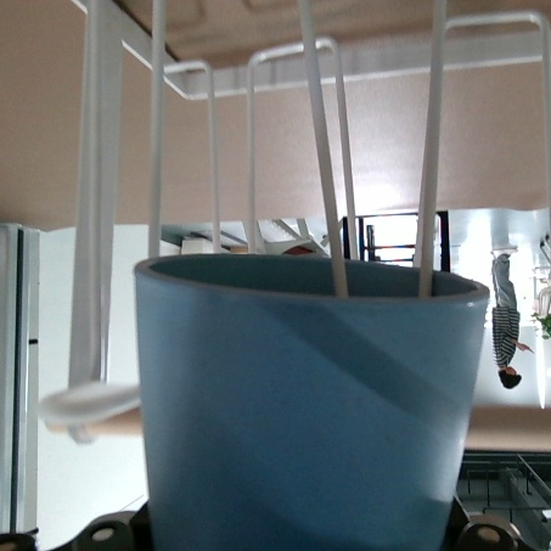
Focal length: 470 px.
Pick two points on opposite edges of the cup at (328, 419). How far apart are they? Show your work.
Physical span ~ 6.2 cm
Edge pixels: (142, 419), (468, 419)
Span in pixels = 468 - 142 = 326 px
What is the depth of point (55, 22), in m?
0.199
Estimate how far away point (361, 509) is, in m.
0.080
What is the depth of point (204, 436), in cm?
7.8
